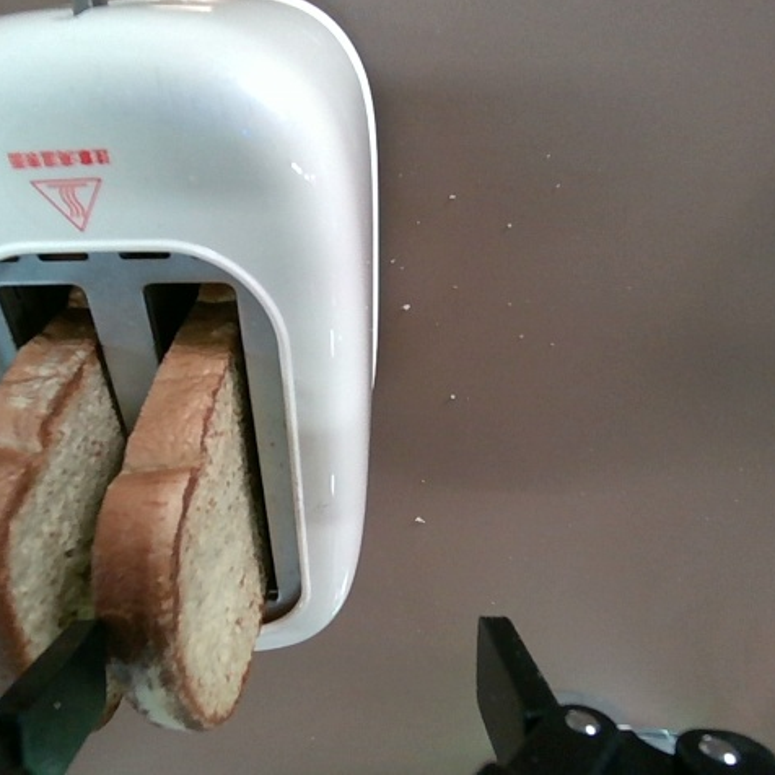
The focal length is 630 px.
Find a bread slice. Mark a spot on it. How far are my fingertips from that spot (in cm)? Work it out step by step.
Where the fingertips would meet: pixel (294, 629), depth: about 16.4 cm
Bread slice: pixel (192, 525), depth: about 14.9 cm
Forward = object depth - fingertip depth = 14.9 - 16.4 = -1.5 cm
Right of the fingertips: about -2.3 cm
Down from the fingertips: about -3.1 cm
Straight-line distance = sqrt(forward^2 + right^2 + down^2) = sqrt((-1.5)^2 + (-2.3)^2 + (-3.1)^2) = 4.1 cm
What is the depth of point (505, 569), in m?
0.45
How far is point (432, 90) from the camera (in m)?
0.28
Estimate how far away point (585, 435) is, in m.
0.38
